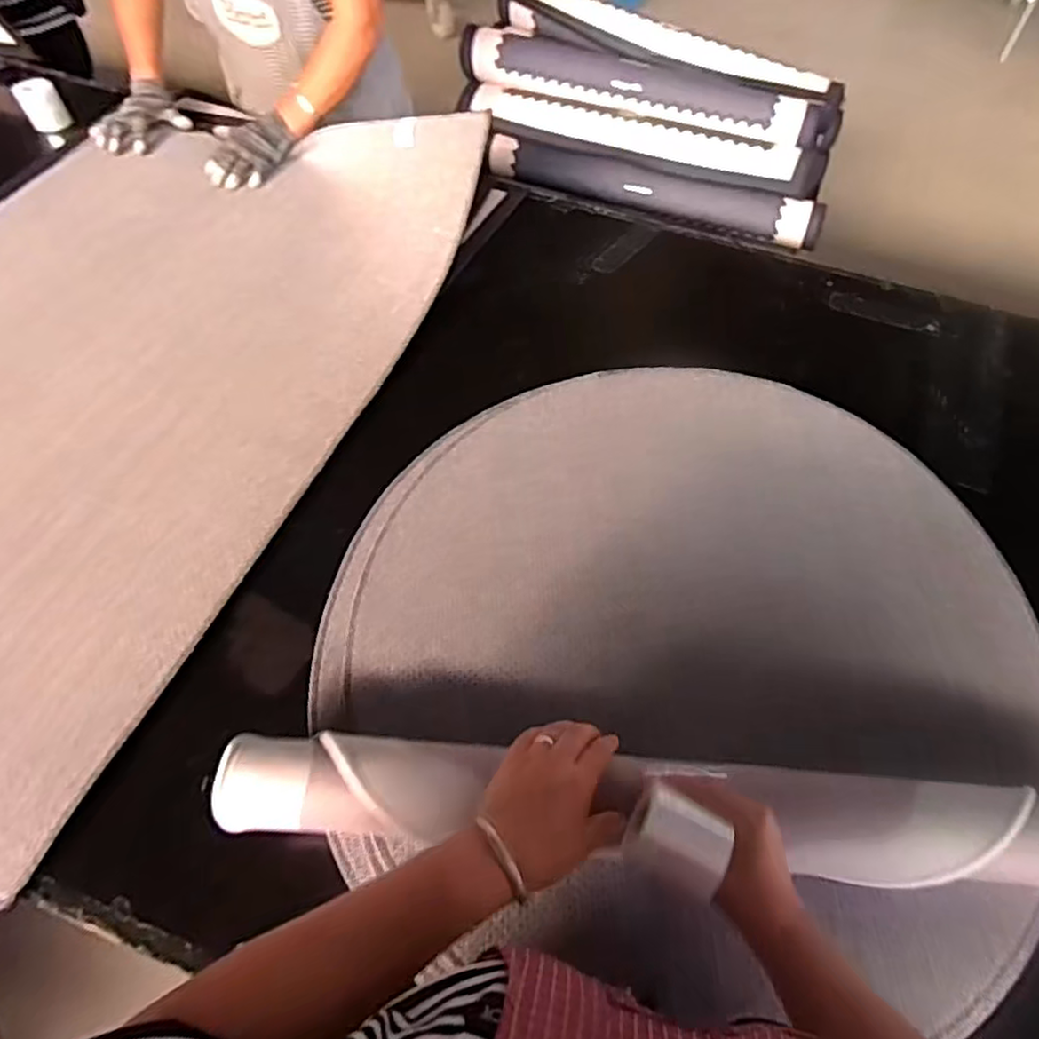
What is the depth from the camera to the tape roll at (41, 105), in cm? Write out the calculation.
Edge pixels: (26, 78), (57, 133)
Real span across the line of sight ~ 11.9 cm
Apparent span = sqrt((57 - 26)**2 + (133 - 78)**2) = 63 px
Focal length ~ 650 px
Depth = focal length * real span / apparent span = 650 * 11.9 / 63 = 122.8 cm
